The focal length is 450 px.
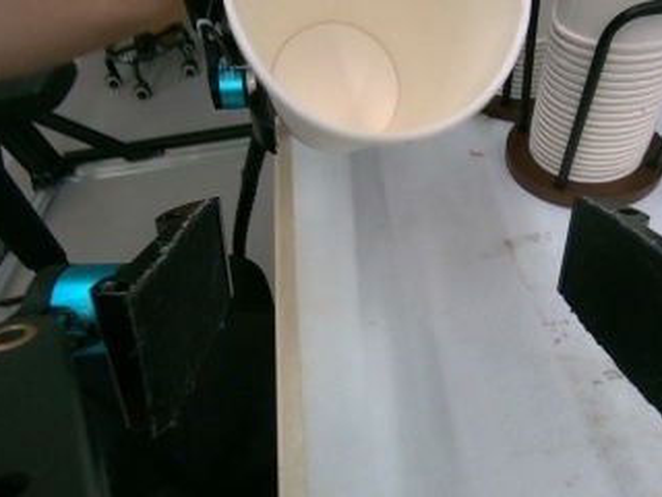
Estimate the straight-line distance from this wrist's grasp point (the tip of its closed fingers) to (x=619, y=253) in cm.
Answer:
5.0

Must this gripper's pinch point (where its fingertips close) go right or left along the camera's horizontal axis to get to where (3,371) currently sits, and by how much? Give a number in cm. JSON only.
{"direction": "left", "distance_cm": 5.8}

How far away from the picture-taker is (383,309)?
0.27 metres

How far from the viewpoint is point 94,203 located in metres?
1.54

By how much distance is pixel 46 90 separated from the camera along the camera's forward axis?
433 mm

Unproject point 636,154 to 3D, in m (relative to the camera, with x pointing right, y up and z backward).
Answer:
(0.193, 0.059, -0.270)

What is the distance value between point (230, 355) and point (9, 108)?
0.31m

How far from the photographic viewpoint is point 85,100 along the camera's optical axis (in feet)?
6.87

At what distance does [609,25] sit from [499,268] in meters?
0.14

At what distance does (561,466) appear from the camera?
0.649 feet

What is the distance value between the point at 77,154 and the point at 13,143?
20.9 cm

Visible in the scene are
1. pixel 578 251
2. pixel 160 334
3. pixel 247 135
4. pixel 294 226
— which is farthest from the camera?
pixel 247 135

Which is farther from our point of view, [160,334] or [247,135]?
[247,135]

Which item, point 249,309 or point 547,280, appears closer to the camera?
point 547,280

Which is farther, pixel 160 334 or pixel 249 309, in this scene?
pixel 249 309

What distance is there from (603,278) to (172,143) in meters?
1.75

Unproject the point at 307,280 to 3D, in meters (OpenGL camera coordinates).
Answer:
(-0.015, -0.021, -0.297)

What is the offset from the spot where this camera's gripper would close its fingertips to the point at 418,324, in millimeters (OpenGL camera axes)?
(36, -36, -148)

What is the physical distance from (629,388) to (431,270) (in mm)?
122

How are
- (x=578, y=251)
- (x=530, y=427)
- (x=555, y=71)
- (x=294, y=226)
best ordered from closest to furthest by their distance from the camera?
(x=578, y=251)
(x=530, y=427)
(x=555, y=71)
(x=294, y=226)

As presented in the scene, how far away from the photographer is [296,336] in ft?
0.89

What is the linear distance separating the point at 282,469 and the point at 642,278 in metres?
0.20

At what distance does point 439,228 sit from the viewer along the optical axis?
0.30 metres

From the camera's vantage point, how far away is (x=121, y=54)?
7.088 ft

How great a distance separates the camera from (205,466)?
13.37 inches

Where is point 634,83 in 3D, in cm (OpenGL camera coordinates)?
(16.3, 8.8, -23.0)

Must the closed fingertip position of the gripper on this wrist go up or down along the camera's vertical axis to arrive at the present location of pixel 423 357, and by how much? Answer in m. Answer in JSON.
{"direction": "down", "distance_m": 0.052}
